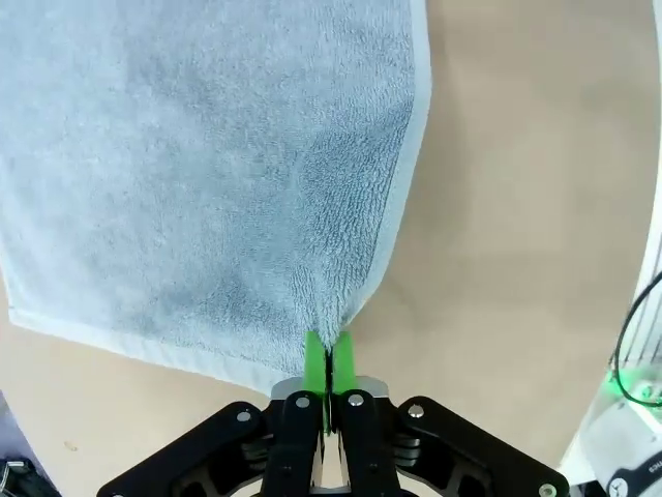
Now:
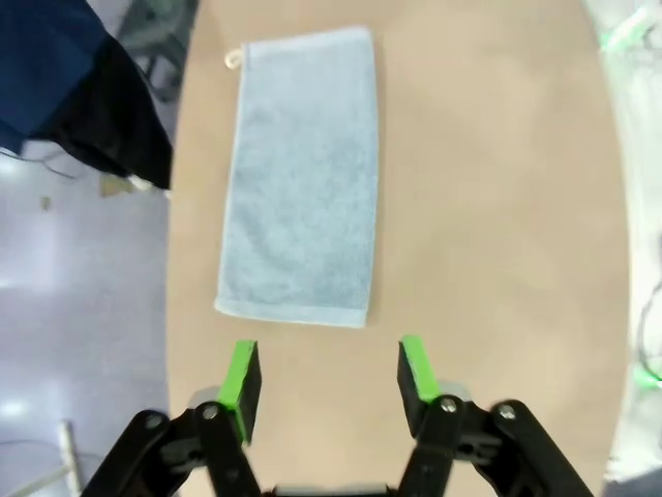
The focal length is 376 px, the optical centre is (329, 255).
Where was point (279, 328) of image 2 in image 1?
[52, 344]
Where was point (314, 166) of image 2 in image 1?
[40, 115]
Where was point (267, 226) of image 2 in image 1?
[8, 213]
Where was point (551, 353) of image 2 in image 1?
hidden
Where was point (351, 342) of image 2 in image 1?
[125, 374]
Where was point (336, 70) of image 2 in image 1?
out of view
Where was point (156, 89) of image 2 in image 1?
out of view
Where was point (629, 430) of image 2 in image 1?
[576, 445]
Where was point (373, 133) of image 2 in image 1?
[112, 38]
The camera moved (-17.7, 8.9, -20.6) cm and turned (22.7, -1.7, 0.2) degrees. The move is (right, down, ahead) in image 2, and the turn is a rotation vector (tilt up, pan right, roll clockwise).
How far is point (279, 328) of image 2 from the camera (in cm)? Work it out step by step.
Same point in image 1: (52, 344)
Lens distortion: too large to triangulate
Depth ~ 42.0 cm
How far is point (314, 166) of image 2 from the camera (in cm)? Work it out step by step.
Same point in image 1: (40, 115)
Lens distortion: too large to triangulate
Depth ~ 42.5 cm
